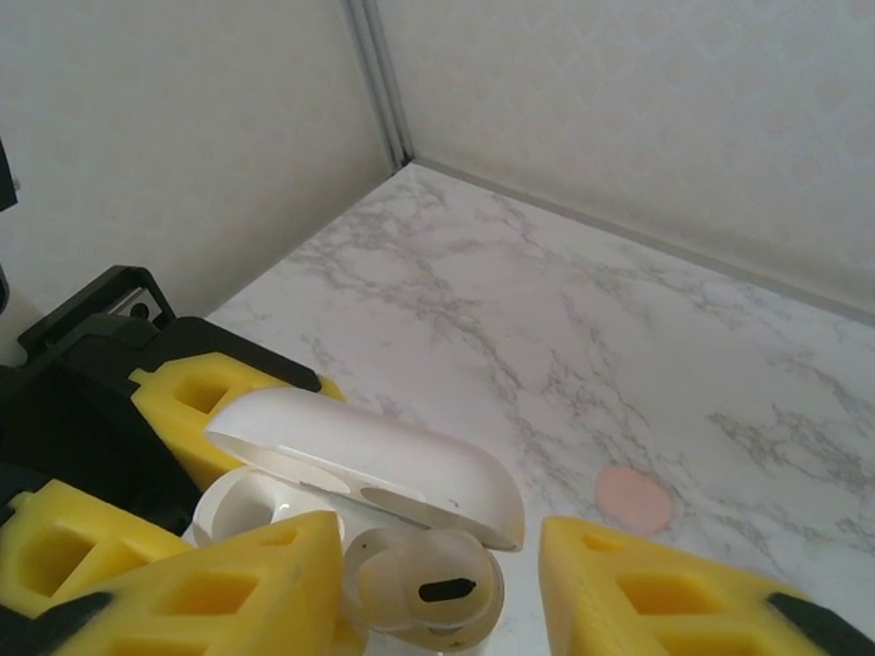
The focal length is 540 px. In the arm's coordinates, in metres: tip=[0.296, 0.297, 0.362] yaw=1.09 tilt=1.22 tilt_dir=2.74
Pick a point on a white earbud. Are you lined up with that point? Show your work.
White earbud: at (419, 591)
Where the gripper would land if lowered vertically: (439, 537)
Error right in the picture ≈ -0.002 m
Error up in the picture ≈ -0.009 m
Picture right, in the arm's axes = (cos(yaw), sin(yaw)) = (cos(1.09), sin(1.09)) = (0.462, 0.887)
Picture up, in the arm's axes = (-sin(yaw), cos(yaw)) = (-0.887, 0.462)
Move = error right × picture right + error up × picture up = -0.002 × (0.462, 0.887) + (-0.009) × (-0.887, 0.462) = (0.007, -0.006) m
Target = tip + move = (0.296, 0.297) + (0.007, -0.006) = (0.303, 0.291) m
Distance to move = √(0.007² + (-0.006)²) = 0.009 m
Lined up (within 0.02 m)? 0.009 < 0.02, so yes
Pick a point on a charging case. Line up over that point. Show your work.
Charging case: at (367, 463)
Where the gripper would land if lowered vertically: (439, 537)
Error right in the picture ≈ -0.009 m
Error up in the picture ≈ 0.007 m
Picture right, in the arm's axes = (cos(yaw), sin(yaw)) = (cos(1.09), sin(1.09)) = (0.462, 0.887)
Picture up, in the arm's axes = (-sin(yaw), cos(yaw)) = (-0.887, 0.462)
Move = error right × picture right + error up × picture up = -0.009 × (0.462, 0.887) + 0.007 × (-0.887, 0.462) = (-0.010, -0.005) m
Target = tip + move = (0.296, 0.297) + (-0.010, -0.005) = (0.286, 0.292) m
Distance to move = √((-0.010)² + (-0.005)²) = 0.011 m
Lined up before the move (within 0.02 m)? 0.011 < 0.02, so yes
